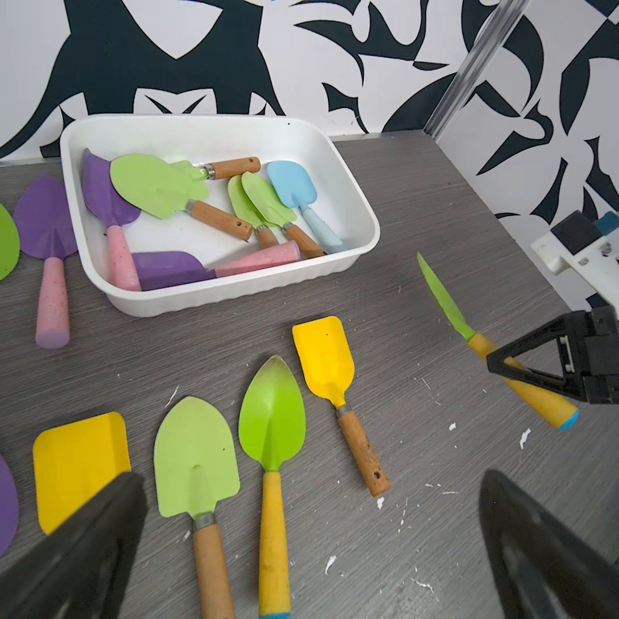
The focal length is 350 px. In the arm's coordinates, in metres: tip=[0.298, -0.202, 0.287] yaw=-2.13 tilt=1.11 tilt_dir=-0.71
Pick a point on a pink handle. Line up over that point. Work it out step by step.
Pink handle: at (51, 316)
Spot straight below the gripper: (217, 538)
Error right in the picture: about -0.177 m
Error up in the picture: about 0.159 m
Picture right, in the arm's axes = (cos(yaw), sin(yaw)) = (cos(-2.13), sin(-2.13)) = (-0.531, -0.848)
Picture up, in the arm's axes = (-sin(yaw), cos(yaw)) = (0.848, -0.531)
Move = error right * picture right + error up * picture up = -0.177 * (-0.531, -0.848) + 0.159 * (0.848, -0.531) = (0.229, 0.066) m
Target = tip + move = (0.298, -0.202) + (0.229, 0.066) = (0.527, -0.136) m
Distance to move = sqrt(0.229^2 + 0.066^2) = 0.238 m
Lined up already (within 0.02 m)? 0.238 >= 0.02, so no
